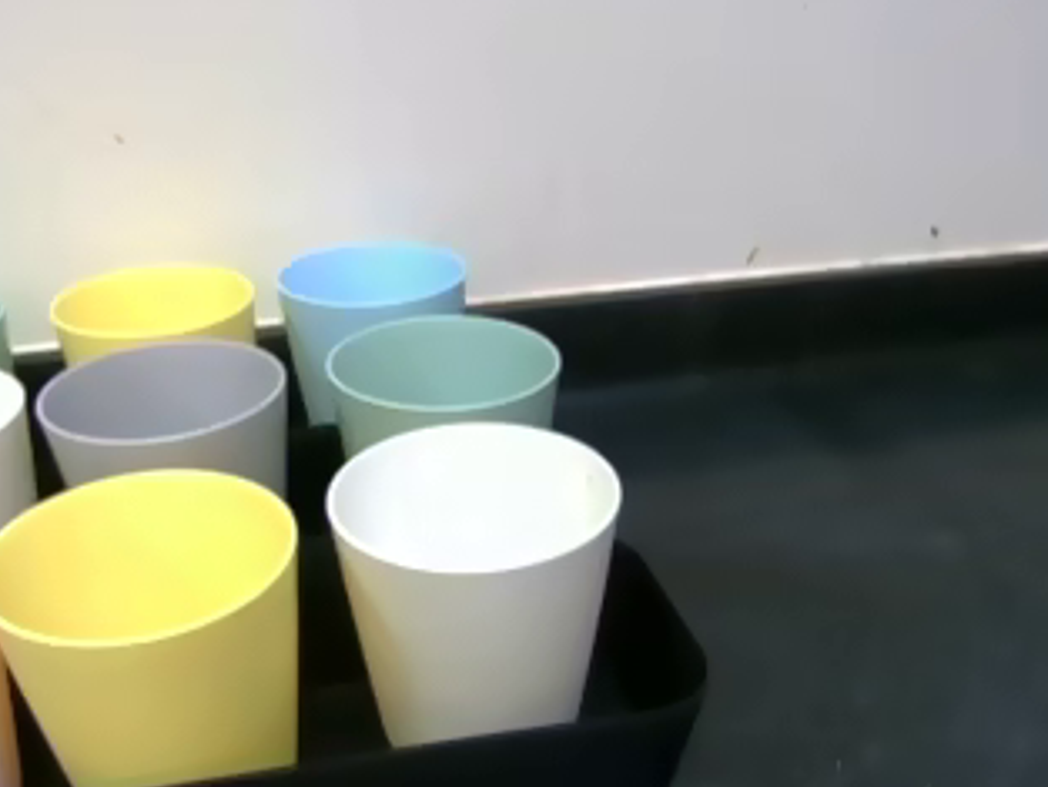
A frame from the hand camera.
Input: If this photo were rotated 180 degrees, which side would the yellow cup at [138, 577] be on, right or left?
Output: right
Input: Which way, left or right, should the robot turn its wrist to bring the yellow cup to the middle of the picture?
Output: left
